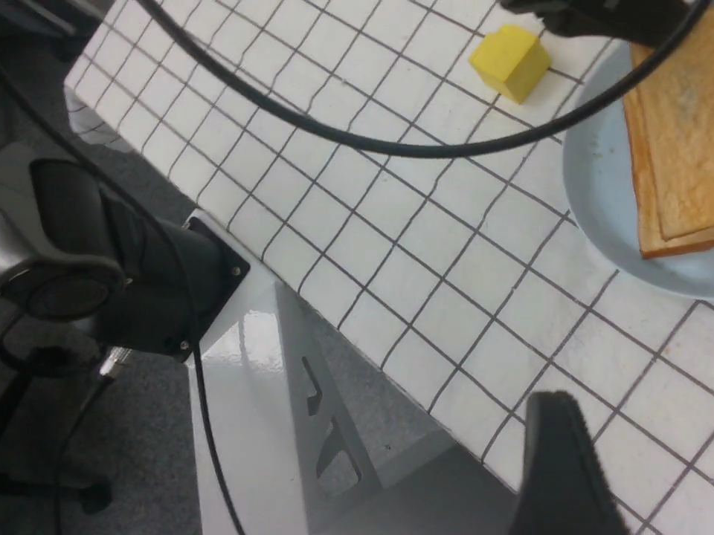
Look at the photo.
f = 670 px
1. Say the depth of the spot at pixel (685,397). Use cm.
36.7
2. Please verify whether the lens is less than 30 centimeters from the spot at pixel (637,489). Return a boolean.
False
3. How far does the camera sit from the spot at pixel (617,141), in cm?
42.4
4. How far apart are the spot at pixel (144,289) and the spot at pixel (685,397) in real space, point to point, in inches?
14.7
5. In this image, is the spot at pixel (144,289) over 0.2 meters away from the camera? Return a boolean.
True
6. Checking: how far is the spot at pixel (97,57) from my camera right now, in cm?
78.1
